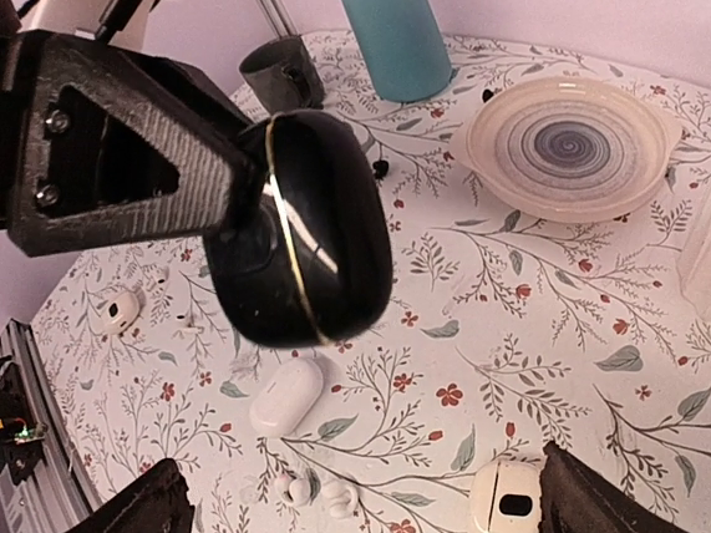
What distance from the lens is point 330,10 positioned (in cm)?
64.0

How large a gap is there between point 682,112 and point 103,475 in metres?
0.681

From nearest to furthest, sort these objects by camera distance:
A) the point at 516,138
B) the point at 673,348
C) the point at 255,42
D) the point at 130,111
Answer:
the point at 130,111 → the point at 673,348 → the point at 516,138 → the point at 255,42

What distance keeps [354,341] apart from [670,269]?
25.1cm

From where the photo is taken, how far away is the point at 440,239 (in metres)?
0.348

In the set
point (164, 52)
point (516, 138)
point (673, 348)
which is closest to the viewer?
point (673, 348)

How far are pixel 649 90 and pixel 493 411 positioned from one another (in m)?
0.378

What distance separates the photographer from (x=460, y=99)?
0.444 m

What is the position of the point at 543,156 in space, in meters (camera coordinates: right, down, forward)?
(0.167, -0.098, 0.345)

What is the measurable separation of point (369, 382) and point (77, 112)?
0.256 meters

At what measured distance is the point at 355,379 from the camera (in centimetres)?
30.6

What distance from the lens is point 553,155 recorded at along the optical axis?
0.342 m

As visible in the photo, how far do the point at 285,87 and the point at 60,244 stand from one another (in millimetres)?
444

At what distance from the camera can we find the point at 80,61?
3.41 inches

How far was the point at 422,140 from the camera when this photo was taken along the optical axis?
425 mm

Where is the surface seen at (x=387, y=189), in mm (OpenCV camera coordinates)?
(31, -73, 402)

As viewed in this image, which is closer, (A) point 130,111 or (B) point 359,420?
(A) point 130,111

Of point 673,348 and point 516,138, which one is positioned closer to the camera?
point 673,348

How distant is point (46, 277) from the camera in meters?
0.594

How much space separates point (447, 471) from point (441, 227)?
197 millimetres

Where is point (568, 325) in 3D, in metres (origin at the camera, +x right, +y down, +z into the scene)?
(0.148, 0.041, 0.269)

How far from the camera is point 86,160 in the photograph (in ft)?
0.333
